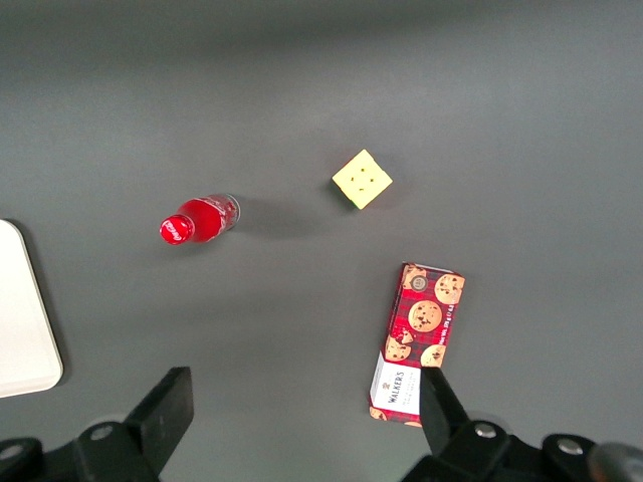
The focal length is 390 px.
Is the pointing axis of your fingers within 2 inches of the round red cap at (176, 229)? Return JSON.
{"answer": false}
